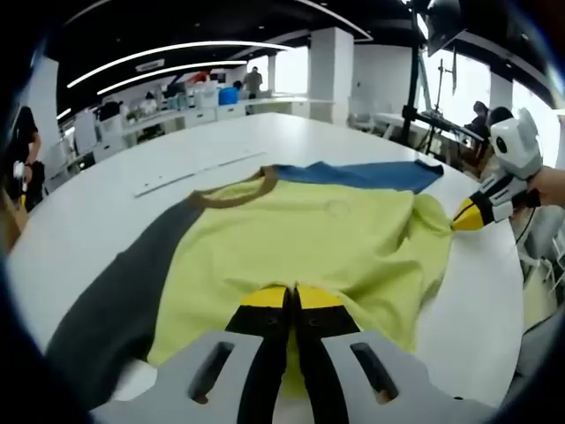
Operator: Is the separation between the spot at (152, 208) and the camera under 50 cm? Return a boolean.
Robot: True
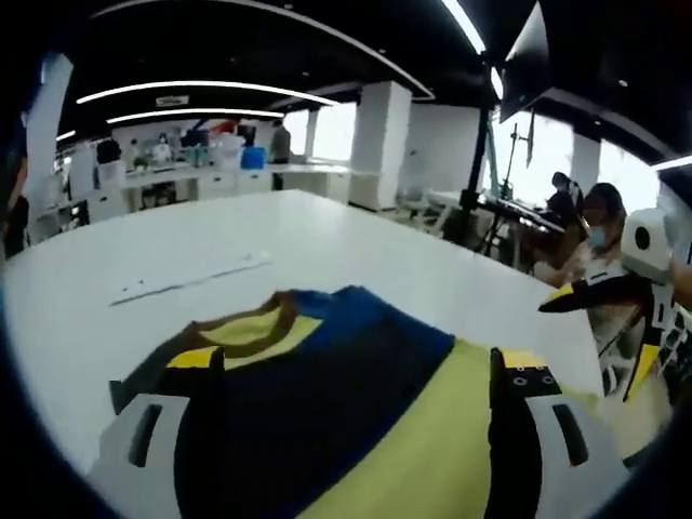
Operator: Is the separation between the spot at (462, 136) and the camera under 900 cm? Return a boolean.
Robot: True
